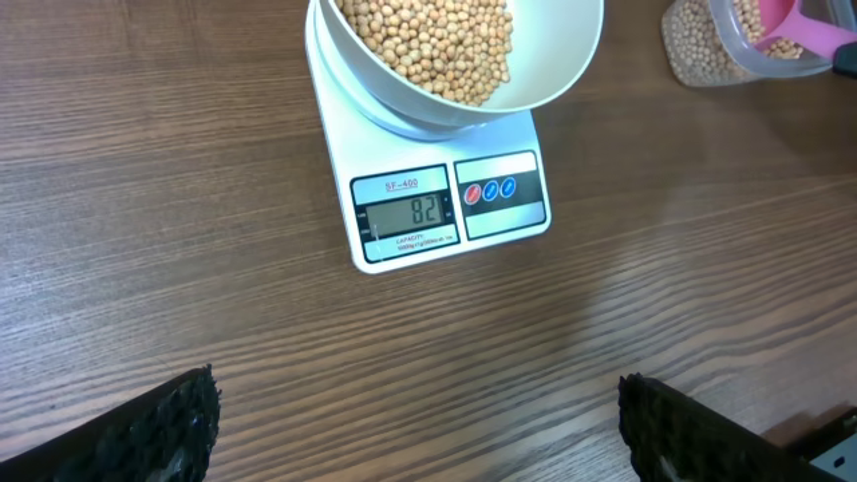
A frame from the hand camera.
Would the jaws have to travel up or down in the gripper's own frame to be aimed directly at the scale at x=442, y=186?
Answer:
Down.
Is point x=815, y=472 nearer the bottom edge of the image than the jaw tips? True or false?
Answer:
True.
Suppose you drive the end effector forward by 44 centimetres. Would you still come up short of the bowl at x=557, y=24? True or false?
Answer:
False.
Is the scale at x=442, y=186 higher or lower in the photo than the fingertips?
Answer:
Higher.
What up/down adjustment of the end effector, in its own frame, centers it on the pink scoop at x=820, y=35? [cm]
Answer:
Up 6.9 centimetres.
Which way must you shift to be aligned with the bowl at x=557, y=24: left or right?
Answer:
Right.
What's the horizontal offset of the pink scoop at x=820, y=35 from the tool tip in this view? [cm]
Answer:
Right 29.1 centimetres.
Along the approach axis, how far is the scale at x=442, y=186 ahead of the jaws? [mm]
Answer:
210 millimetres.
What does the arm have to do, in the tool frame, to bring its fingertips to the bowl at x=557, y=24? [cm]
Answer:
Right 8.1 centimetres, up 7.5 centimetres, forward 23.9 centimetres.
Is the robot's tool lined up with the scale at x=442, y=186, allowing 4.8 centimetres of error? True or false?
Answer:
True.
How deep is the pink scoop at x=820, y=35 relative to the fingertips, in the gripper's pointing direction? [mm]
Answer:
288 millimetres.
